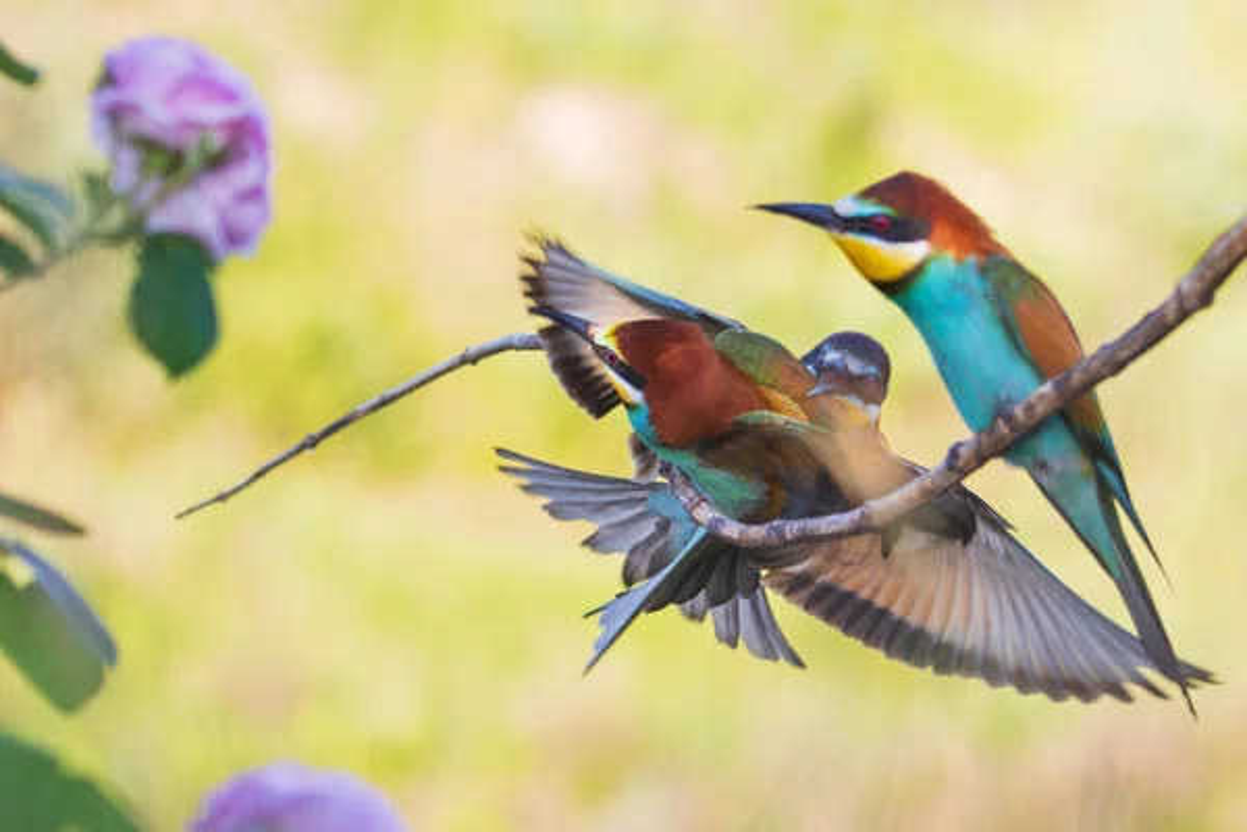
the flying bee-eater at (867,583) depth estimate: 1.067 m
